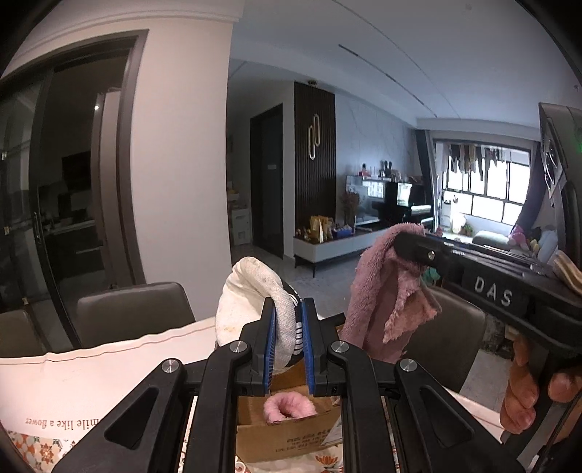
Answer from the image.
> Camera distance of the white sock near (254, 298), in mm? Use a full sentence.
From the lens, the white sock near (254, 298) is about 138 mm away.
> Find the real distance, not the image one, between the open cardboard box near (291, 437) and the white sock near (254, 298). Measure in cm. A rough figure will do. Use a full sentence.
The 3D distance between the open cardboard box near (291, 437) and the white sock near (254, 298) comes to 18 cm.
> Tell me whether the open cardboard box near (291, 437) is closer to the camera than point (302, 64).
Yes.
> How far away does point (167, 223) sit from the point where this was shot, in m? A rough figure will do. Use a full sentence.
The range from the camera to point (167, 223) is 1.15 m.
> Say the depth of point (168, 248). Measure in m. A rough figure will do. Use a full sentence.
Along the camera's viewing axis, point (168, 248) is 1.18 m out.
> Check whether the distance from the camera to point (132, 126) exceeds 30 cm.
Yes.
